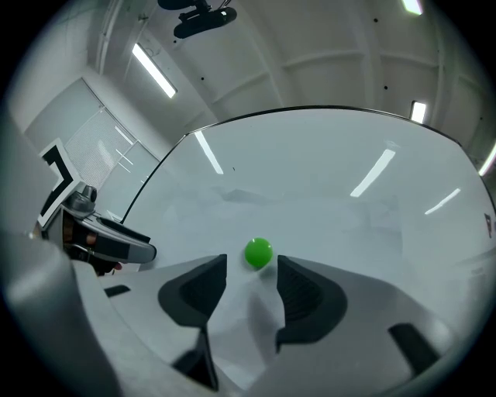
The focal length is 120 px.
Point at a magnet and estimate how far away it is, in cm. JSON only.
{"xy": [258, 253], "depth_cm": 11.0}
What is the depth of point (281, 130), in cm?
23.7
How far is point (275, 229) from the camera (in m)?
0.125
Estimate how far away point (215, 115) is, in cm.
236.7
